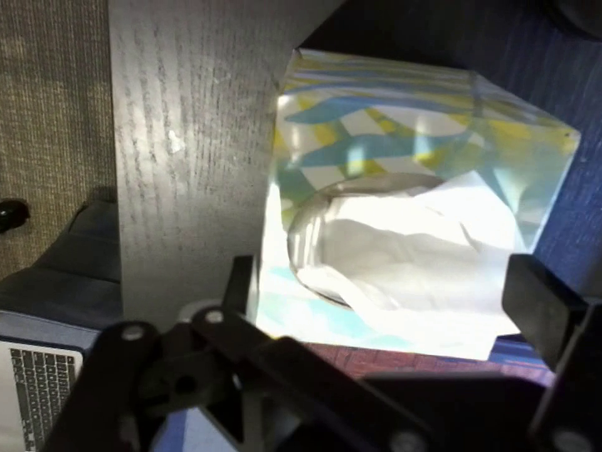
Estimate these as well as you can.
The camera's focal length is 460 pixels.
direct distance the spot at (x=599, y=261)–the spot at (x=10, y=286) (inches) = 35.0
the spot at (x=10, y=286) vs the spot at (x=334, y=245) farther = spot at (x=10, y=286)
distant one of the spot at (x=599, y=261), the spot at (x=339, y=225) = spot at (x=599, y=261)
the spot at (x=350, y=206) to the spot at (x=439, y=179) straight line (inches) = 1.4
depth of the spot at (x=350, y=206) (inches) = 6.8
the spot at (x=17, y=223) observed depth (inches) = 45.2
